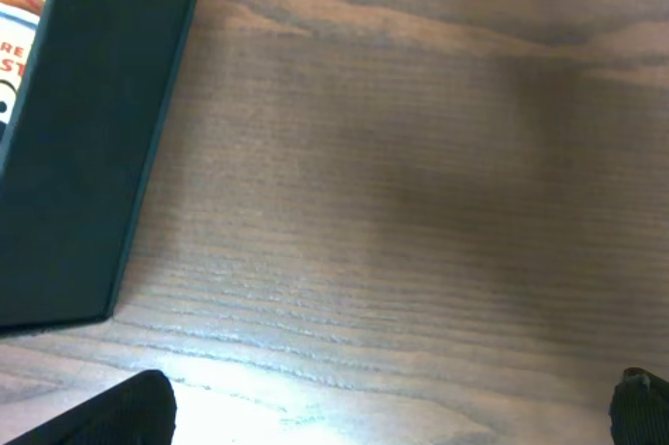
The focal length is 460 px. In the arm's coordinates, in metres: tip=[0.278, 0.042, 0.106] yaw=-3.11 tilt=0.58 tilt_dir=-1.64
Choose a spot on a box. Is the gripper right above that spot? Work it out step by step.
Box: at (48, 252)
Going straight down, the gripper lands at: (370, 351)
Gap right in the picture ~ -0.110 m
Gap up in the picture ~ 0.037 m
Picture right, in the arm's axes = (cos(yaw), sin(yaw)) = (cos(-3.11), sin(-3.11)) = (-1.000, -0.032)
Picture up, in the arm's axes = (-sin(yaw), cos(yaw)) = (0.032, -1.000)
Move = gap right * picture right + gap up * picture up = -0.110 * (-1.000, -0.032) + 0.037 * (0.032, -1.000) = (0.111, -0.033) m
Target = tip + move = (0.278, 0.042) + (0.111, -0.033) = (0.389, 0.009) m
Distance to move = sqrt(0.111**2 + (-0.033)**2) = 0.116 m
Lined up (within 0.02 m)? 0.116 >= 0.02, so no
